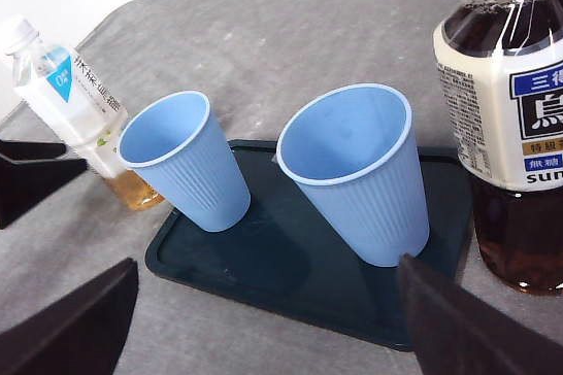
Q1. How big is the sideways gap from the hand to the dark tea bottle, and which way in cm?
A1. Right by 8.9 centimetres

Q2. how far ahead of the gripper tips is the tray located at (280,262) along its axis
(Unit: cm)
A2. 20.3 centimetres

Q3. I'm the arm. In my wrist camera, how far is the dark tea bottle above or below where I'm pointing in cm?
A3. Up by 4.8 centimetres

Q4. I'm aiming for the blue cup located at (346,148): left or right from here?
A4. Right

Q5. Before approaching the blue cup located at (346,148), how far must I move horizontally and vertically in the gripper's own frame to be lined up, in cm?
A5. Right by 5.5 centimetres and down by 3.7 centimetres

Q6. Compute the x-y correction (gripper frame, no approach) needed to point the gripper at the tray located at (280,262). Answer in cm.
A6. Right by 1.0 centimetres and down by 13.2 centimetres

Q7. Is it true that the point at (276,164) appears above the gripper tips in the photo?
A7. Yes

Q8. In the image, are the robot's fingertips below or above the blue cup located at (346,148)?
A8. Below

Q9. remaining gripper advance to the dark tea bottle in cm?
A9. 7.0 centimetres

